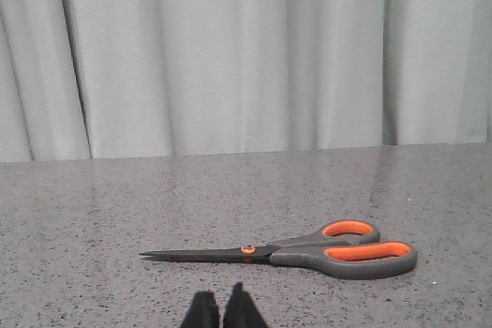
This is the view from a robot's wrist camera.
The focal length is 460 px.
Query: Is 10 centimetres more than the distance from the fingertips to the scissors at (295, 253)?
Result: No.
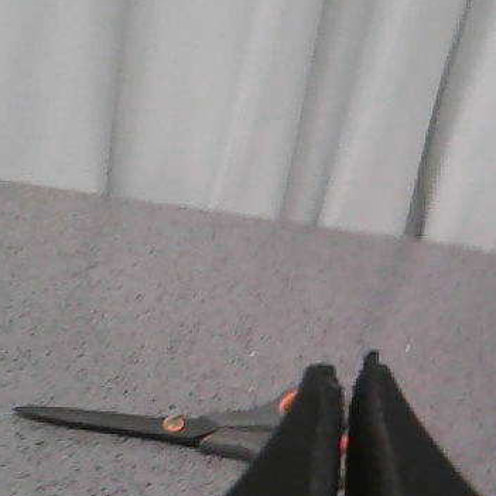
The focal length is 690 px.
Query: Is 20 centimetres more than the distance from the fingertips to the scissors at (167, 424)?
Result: No.
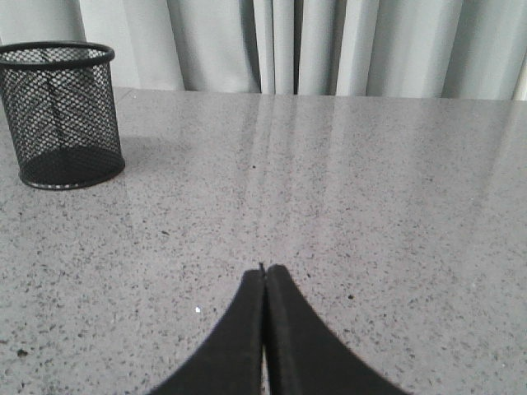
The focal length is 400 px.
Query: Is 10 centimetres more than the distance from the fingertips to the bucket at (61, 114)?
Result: No.
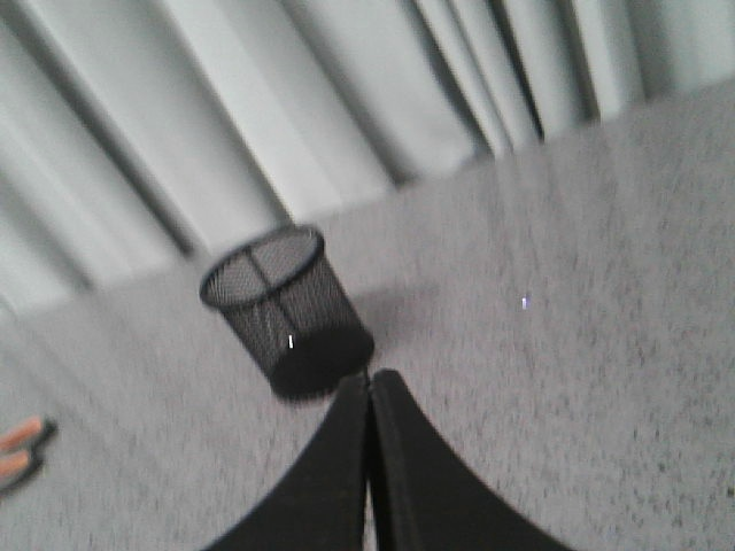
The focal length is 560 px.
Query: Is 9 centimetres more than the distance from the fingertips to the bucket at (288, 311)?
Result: No.
